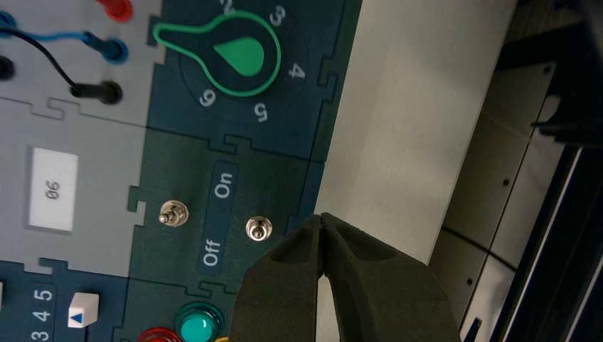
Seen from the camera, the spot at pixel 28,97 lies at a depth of 17.3 centimetres.
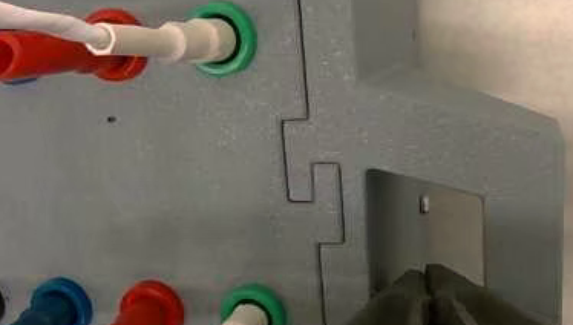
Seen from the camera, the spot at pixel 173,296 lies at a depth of 14.5 centimetres.
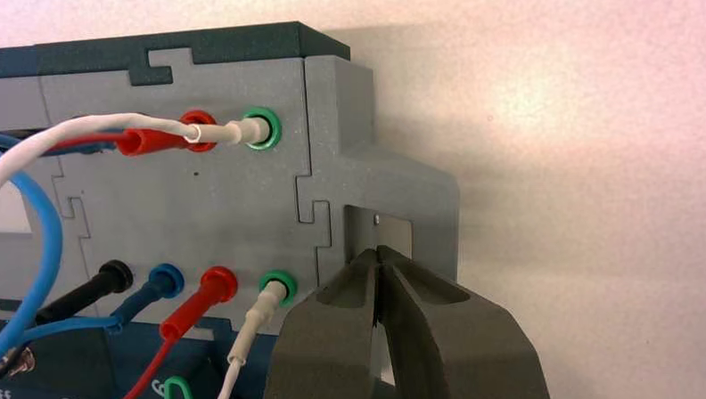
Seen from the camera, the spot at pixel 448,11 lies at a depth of 18.0 centimetres.
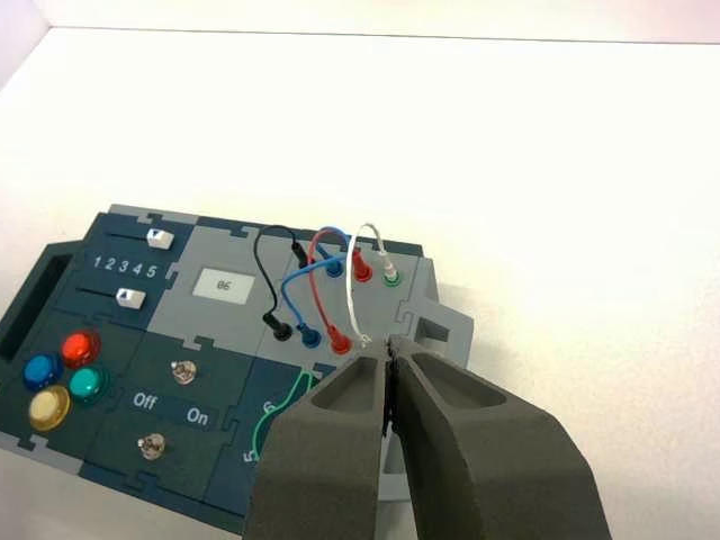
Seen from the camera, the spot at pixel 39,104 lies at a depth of 70.8 centimetres.
